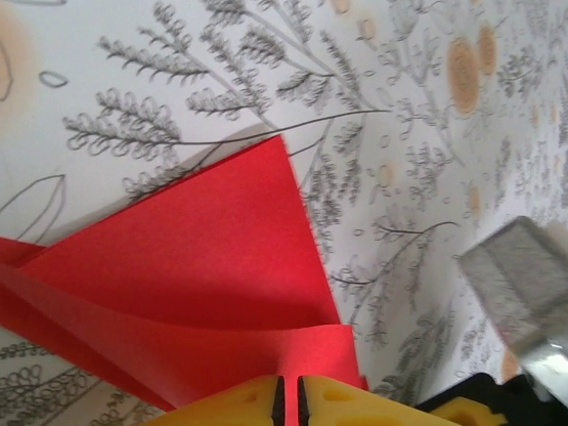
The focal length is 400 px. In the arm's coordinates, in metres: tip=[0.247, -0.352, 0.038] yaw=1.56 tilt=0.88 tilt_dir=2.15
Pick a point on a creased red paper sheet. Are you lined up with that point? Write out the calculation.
Creased red paper sheet: pixel (197, 287)
Where the gripper would land if lowered straight down: (254, 379)
Gap right in the image ~ -0.012 m
Gap up in the image ~ 0.025 m
Image right, in the arm's axes = (cos(yaw), sin(yaw)) = (cos(1.56), sin(1.56)) = (0.011, 1.000)
Image up, in the arm's axes = (-sin(yaw), cos(yaw)) = (-1.000, 0.011)
Move = gap right * image right + gap up * image up = -0.012 * (0.011, 1.000) + 0.025 * (-1.000, 0.011) = (-0.025, -0.012) m
Goal = tip + move = (0.247, -0.352) + (-0.025, -0.012) = (0.222, -0.364) m
Length of the move = sqrt((-0.025)**2 + (-0.012)**2) = 0.028 m
Lined up (within 0.02 m)? 0.028 >= 0.02, so no
